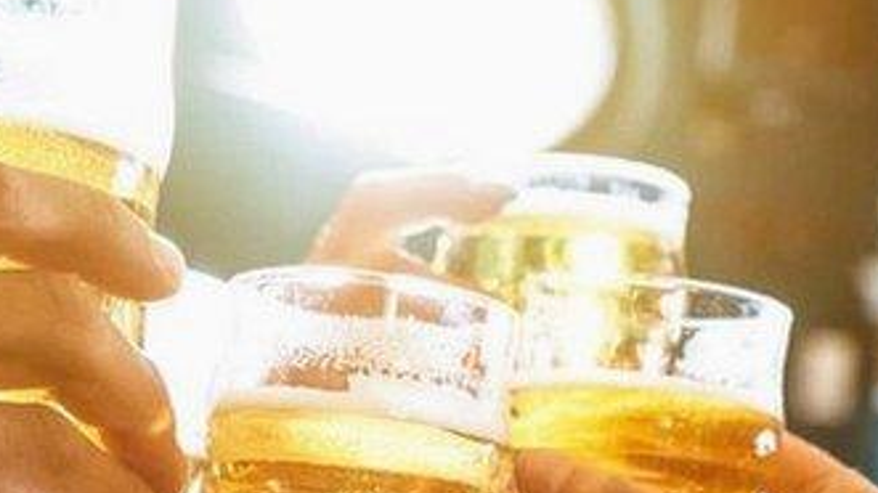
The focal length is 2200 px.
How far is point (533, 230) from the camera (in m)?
1.426
